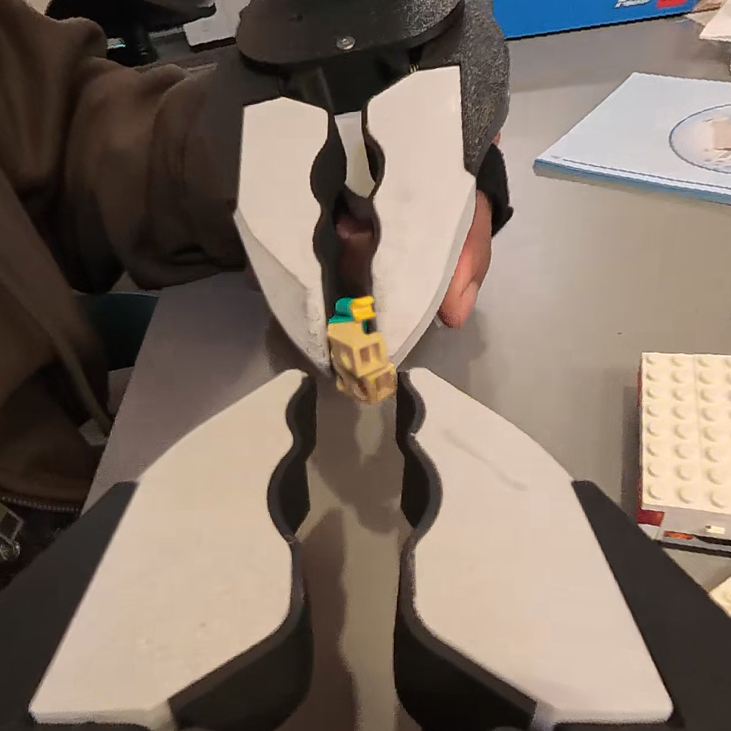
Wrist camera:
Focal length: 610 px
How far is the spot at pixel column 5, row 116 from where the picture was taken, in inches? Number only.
12.0
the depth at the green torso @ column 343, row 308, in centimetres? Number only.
14.4
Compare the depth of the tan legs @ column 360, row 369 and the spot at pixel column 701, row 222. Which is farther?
spot at pixel column 701, row 222
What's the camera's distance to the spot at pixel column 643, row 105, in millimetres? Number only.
391
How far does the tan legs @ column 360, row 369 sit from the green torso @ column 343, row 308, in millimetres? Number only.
17
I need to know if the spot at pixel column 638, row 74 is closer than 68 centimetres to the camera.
yes
